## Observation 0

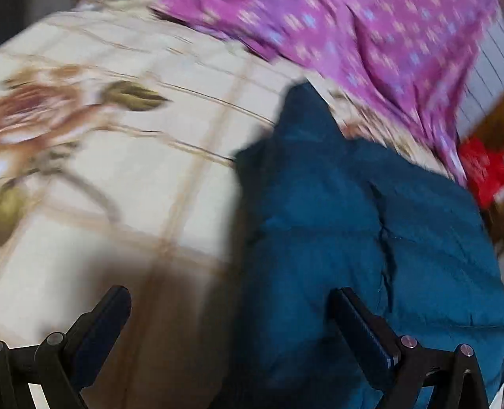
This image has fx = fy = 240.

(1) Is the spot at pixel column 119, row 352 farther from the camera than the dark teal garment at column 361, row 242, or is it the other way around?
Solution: The dark teal garment at column 361, row 242.
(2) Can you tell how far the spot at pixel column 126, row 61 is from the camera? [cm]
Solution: 26.0 centimeters.
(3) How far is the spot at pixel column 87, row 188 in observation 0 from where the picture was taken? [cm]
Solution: 14.9 centimeters.
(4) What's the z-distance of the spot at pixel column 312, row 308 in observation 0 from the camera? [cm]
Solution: 11.0 centimeters.
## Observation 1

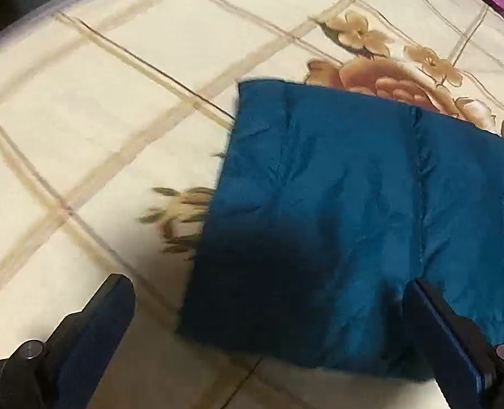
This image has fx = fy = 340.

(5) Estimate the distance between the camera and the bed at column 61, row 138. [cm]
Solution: 16.2 centimeters.
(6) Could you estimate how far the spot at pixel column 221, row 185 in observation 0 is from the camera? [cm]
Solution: 19.9 centimeters.
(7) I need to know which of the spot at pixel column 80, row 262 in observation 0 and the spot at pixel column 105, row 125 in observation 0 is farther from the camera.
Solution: The spot at pixel column 105, row 125 in observation 0.
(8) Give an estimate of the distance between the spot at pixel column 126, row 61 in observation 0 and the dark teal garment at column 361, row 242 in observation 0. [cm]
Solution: 34.4 centimeters.
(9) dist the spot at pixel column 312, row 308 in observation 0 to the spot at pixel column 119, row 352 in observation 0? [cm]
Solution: 10.9 centimeters.
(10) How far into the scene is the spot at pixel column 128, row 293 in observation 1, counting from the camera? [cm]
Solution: 10.9 centimeters.
